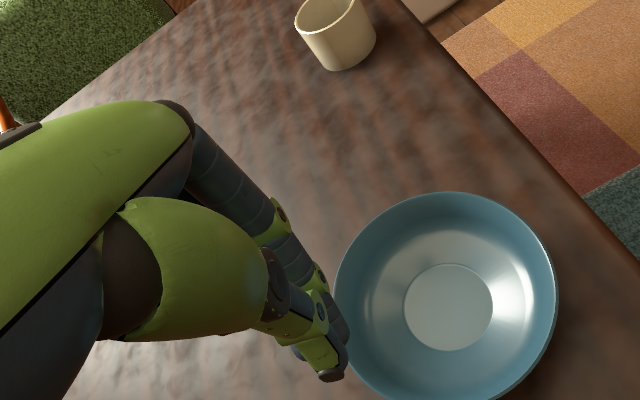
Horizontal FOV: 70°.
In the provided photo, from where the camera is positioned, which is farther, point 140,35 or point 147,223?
point 140,35

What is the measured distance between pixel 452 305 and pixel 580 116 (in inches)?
42.26

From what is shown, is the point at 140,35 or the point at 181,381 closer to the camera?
the point at 181,381

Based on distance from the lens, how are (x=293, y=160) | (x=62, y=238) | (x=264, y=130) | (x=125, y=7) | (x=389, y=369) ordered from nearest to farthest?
(x=62, y=238) → (x=389, y=369) → (x=293, y=160) → (x=264, y=130) → (x=125, y=7)

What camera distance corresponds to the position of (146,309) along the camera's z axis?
80 millimetres

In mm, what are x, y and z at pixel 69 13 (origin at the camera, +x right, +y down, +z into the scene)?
(-881, -656, 1605)

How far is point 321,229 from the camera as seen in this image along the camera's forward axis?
0.513m

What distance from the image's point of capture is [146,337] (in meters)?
0.085

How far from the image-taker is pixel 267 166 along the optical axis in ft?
2.000

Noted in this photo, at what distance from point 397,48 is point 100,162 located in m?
0.569

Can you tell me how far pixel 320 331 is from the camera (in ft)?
0.525

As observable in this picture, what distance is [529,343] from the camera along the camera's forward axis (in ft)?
1.104

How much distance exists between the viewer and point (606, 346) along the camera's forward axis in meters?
0.332

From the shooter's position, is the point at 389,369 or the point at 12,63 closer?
the point at 389,369

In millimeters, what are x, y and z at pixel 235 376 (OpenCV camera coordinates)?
(-88, 183, 474)

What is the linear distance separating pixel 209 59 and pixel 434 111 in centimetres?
48.1

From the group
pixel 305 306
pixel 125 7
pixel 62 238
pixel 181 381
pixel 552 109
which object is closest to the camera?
pixel 62 238

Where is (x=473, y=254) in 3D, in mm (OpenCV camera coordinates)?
(135, 48, 402)

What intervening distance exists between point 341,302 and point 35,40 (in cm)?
174.3

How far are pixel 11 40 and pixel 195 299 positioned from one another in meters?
1.953

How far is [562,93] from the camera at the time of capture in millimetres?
1293

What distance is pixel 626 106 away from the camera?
46.65 inches

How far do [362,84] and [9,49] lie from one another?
160.8 cm
